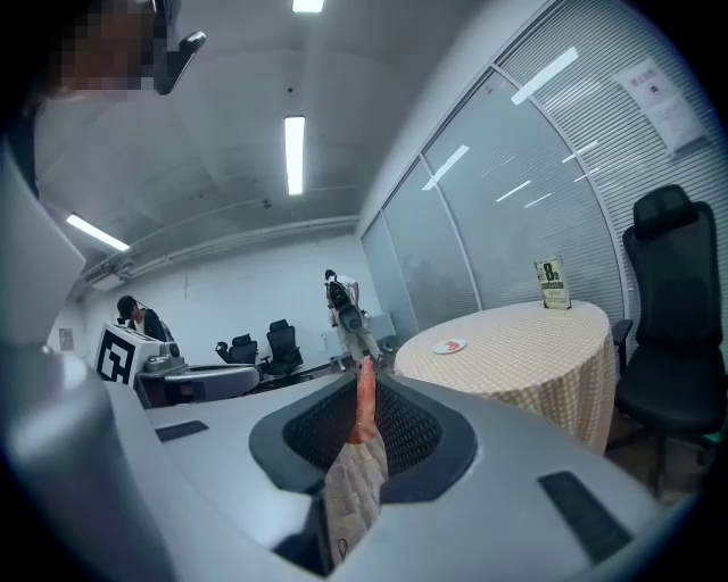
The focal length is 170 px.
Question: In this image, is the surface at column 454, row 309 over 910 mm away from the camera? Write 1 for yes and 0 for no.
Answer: 1

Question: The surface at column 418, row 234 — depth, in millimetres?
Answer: 1915 mm

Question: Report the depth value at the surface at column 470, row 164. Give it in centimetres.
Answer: 107.5 cm

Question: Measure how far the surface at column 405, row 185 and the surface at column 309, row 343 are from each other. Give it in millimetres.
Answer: 2993 mm

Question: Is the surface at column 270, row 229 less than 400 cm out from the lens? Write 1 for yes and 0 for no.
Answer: 1

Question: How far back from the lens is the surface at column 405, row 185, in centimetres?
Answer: 187.1 cm

